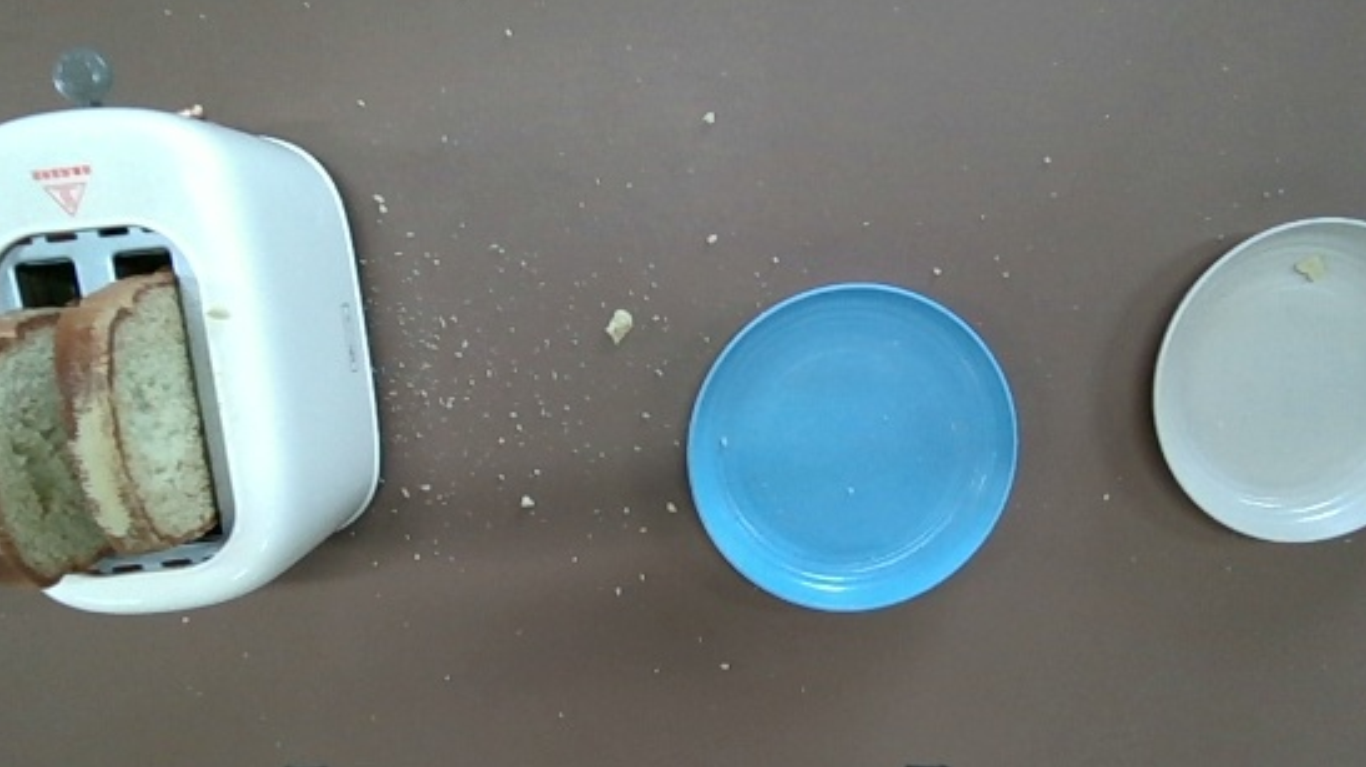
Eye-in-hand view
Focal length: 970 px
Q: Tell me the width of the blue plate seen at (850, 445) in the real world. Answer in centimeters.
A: Probably around 20.0 cm.
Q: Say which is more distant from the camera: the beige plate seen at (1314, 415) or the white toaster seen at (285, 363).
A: It would be the beige plate.
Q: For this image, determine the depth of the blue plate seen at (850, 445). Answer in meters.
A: About 0.593 m.
